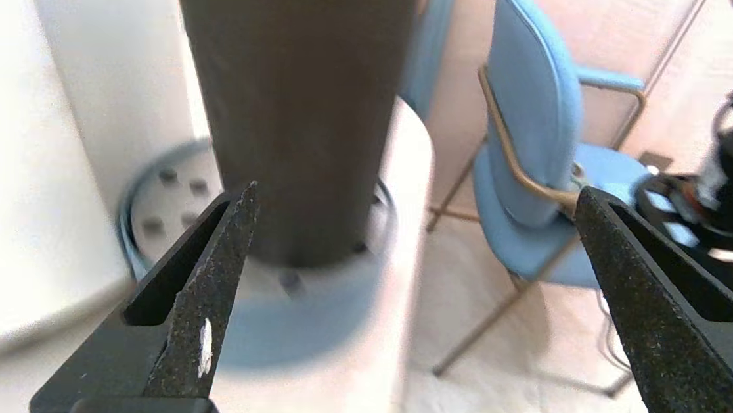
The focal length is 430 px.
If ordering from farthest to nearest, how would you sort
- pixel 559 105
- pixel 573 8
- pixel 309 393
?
pixel 573 8
pixel 559 105
pixel 309 393

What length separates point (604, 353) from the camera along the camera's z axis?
1.256m

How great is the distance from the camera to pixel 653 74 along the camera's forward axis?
107.8 centimetres

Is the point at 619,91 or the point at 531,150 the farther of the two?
the point at 619,91

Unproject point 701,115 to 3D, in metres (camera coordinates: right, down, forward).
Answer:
(0.901, -0.245, 1.123)

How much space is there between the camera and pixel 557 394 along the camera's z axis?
1138mm

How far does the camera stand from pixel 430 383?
1.112 metres

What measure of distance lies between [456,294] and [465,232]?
29.8 cm

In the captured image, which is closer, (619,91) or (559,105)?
(559,105)

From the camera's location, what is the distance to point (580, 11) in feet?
3.325

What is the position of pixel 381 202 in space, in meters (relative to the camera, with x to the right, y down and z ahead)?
(0.007, -0.002, 0.213)

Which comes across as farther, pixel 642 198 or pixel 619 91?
pixel 619 91

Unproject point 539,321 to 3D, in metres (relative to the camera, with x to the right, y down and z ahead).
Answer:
(0.541, 0.360, 1.311)

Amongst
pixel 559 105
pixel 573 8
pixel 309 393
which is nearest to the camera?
pixel 309 393

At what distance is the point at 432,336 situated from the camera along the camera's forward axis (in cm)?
121.5

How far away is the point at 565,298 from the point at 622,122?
23.77 inches

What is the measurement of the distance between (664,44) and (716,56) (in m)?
0.137

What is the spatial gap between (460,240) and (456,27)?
2.441 feet

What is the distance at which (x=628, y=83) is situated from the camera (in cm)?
105.4

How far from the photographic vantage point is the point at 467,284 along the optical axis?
138.2 cm

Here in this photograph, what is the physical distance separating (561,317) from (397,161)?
3.967ft

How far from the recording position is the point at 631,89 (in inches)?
41.70

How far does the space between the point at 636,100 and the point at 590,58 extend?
0.157m
